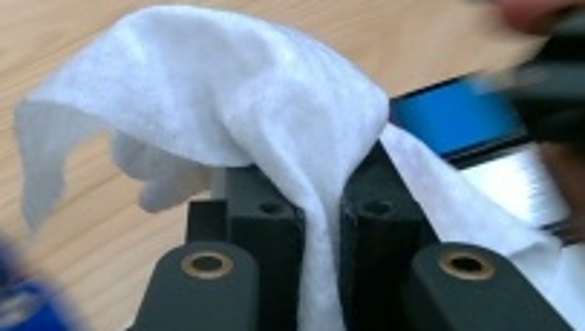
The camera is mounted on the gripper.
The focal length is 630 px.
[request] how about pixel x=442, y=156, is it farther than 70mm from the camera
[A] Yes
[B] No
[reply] A
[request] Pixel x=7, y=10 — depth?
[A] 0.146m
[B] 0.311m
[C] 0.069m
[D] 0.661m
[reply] B
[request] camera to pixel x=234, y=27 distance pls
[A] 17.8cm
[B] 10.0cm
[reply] B
